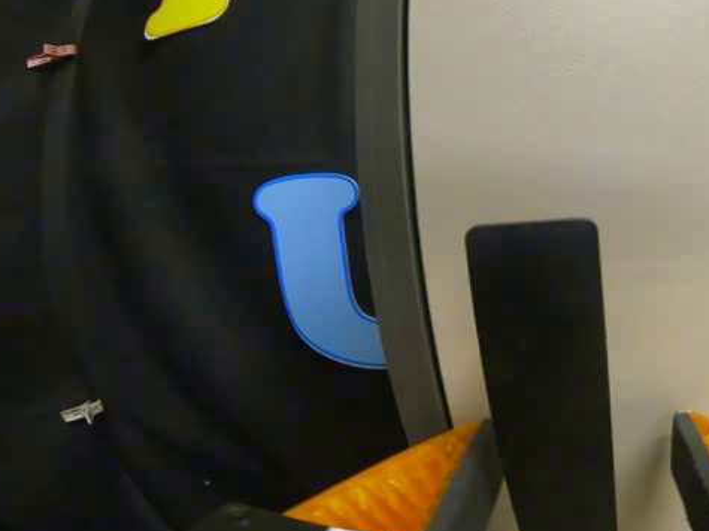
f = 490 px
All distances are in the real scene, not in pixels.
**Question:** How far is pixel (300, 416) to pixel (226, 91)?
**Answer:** 54.0 cm

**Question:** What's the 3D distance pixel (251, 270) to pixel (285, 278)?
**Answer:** 6.0 cm

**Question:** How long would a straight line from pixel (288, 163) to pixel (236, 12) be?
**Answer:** 28.2 cm

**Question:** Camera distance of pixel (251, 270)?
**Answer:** 69.8 cm

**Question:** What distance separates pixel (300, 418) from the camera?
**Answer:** 72.7 cm

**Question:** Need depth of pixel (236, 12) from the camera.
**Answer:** 63.6 cm

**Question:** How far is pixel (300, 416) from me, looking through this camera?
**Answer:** 72.6 cm

